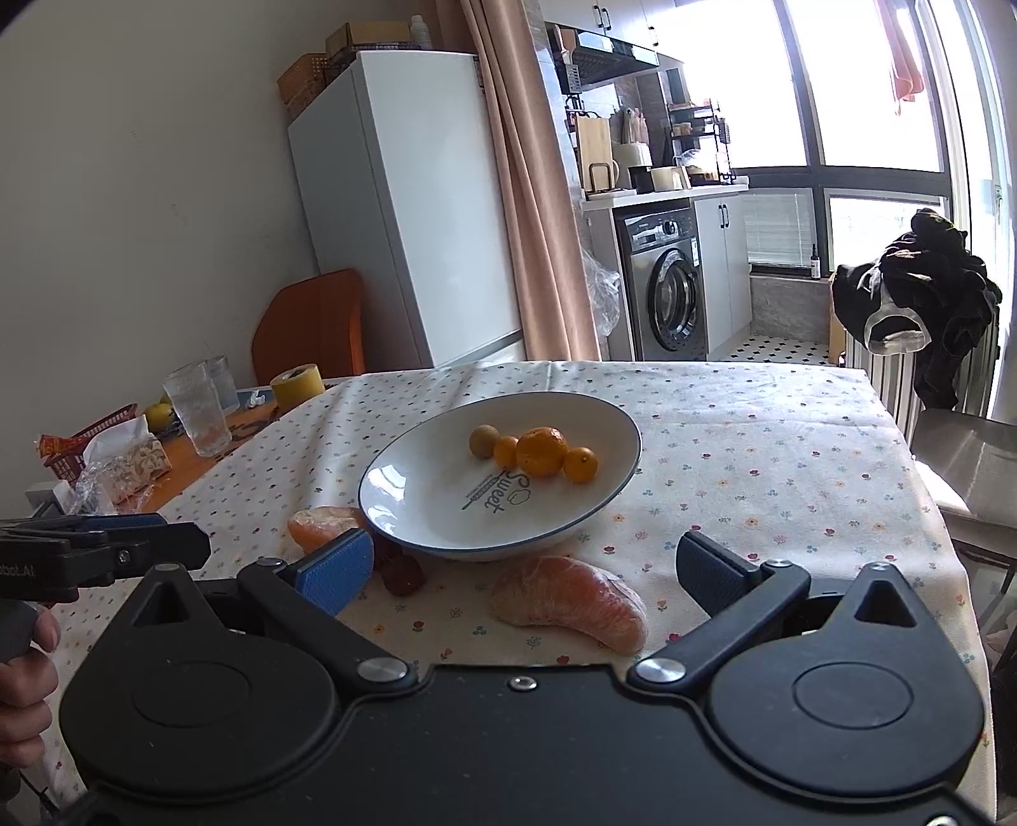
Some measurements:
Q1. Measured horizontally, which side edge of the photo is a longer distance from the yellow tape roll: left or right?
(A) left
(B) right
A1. (B)

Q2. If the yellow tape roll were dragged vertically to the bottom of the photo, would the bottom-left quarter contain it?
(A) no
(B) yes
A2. (B)

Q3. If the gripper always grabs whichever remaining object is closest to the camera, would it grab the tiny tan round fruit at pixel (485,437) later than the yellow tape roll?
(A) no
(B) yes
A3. (A)

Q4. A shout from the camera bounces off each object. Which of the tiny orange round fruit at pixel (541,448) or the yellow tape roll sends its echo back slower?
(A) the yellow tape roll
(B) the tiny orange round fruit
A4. (A)

